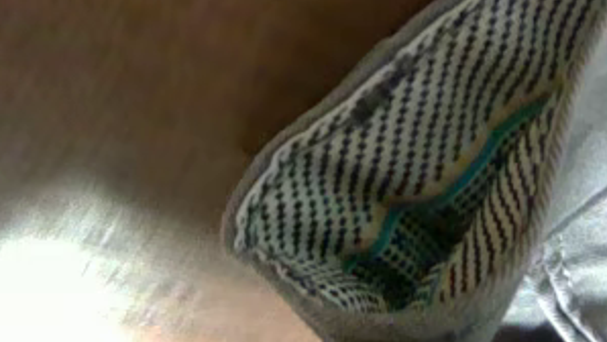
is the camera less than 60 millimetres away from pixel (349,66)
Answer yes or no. no
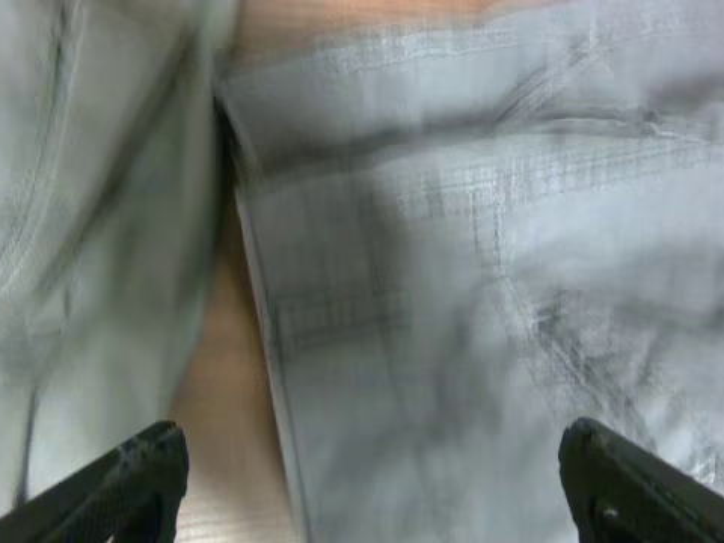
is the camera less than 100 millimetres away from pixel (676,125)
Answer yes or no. no
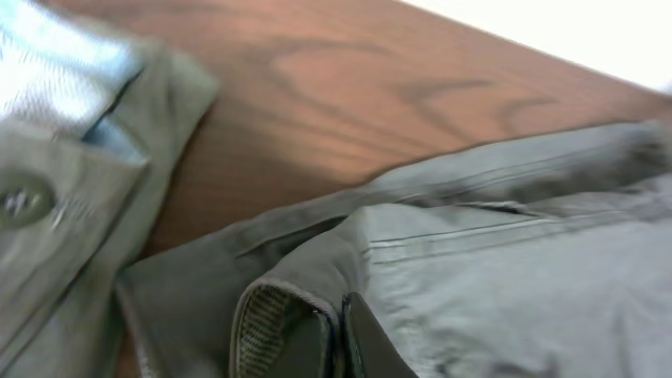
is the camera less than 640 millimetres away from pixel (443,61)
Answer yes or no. yes
